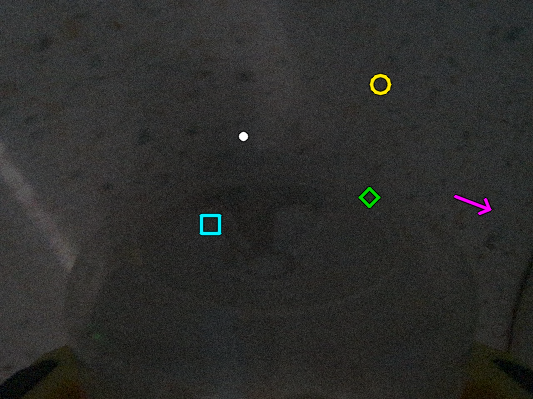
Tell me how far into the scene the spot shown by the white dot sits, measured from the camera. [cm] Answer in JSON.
{"estimate_cm": 8.2}
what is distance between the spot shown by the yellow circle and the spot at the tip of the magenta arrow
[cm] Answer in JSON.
{"estimate_cm": 5.7}
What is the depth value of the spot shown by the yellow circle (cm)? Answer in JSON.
{"estimate_cm": 8.6}
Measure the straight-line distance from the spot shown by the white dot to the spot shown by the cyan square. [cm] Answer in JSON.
{"estimate_cm": 2.5}
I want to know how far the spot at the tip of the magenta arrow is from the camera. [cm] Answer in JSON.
{"estimate_cm": 10.5}
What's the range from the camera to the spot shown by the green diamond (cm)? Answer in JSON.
{"estimate_cm": 9.5}
